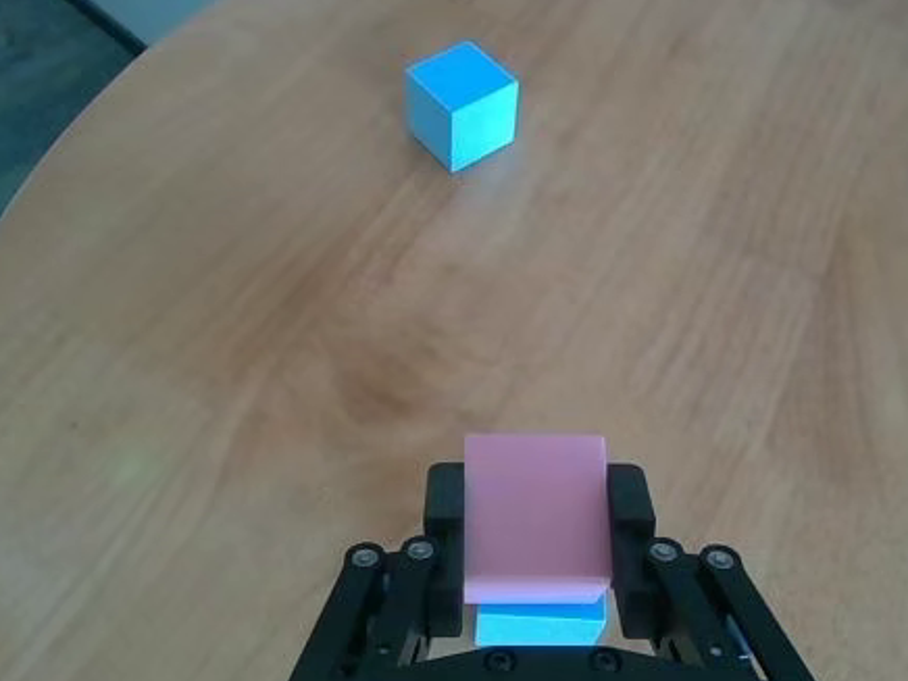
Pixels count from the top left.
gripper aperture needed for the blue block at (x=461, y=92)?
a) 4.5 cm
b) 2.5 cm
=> a) 4.5 cm
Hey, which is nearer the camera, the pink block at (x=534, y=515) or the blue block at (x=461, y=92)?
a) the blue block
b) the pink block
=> b) the pink block
